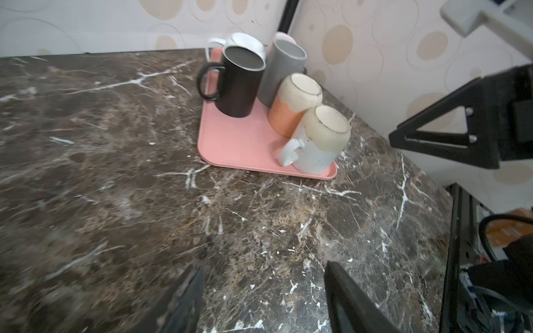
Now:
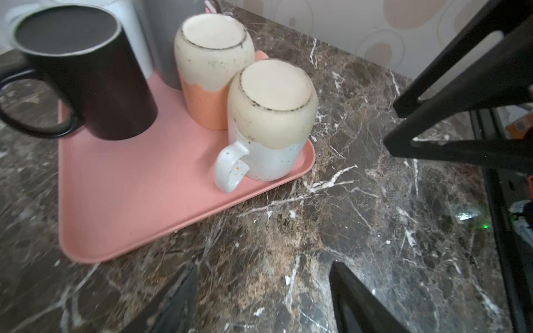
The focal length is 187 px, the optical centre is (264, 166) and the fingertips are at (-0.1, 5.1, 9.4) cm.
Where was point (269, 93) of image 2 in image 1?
[328, 120]
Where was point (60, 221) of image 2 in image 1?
[199, 137]
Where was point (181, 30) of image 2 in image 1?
[290, 77]
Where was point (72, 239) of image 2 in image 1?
[201, 148]
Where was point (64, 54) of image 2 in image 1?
[241, 67]
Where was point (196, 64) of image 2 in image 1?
[292, 95]
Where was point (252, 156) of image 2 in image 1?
[304, 150]
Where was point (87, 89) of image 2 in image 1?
[236, 84]
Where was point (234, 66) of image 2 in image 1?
[310, 103]
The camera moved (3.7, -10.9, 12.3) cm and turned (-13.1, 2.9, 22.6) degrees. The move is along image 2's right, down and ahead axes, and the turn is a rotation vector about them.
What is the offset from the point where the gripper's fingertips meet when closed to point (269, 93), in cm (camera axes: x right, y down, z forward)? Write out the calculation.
Same point in image 1: (328, 120)
Lens distortion: small
Without the rotation = (328, 120) rotated by (13.1, -2.9, -22.6) degrees = (291, 51)
Disparity in y = 51 - 93 = -42 px
Pixels from centre = 51 - 166 = -115 px
Depth = (focal length × move down - pixels from centre × move ahead) / disparity = (187 × (-10.9) - (-115) × 12.3) / (-42) = (-2038.3 - (-1414.5)) / (-42) = -623.8 / (-42) = 14.9 cm
Right of the camera ≈ 0.4 cm
Down from the camera ≈ -5.4 cm
From the fingertips = (right, down, depth) - fingertips = (0.4, -5.4, 14.9) - (-0.1, 5.1, 9.4) = (0.5, -10.5, 5.5) cm
Between the fingers? no
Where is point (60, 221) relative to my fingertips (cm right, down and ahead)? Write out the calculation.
Same point in image 1: (199, 137)
Lens distortion: small
Without the rotation = (199, 137) rotated by (13.1, -2.9, -22.6) degrees = (170, 123)
Disparity in x = 170 - 60 = 110 px
Pixels from centre = 170 - 264 = -94 px
Depth = (focal length × move right - pixels from centre × move ahead) / disparity = (187 × 3.7 - (-94) × 12.3) / 110 = (691.9 - (-1156.2)) / 110 = 1848.1 / 110 = 16.8 cm
Right of the camera ≈ -18.4 cm
Down from the camera ≈ 4.6 cm
From the fingertips = (right, down, depth) - fingertips = (-18.4, 4.6, 16.8) - (-0.1, 5.1, 9.4) = (-18.3, -0.5, 7.4) cm
Between the fingers? no
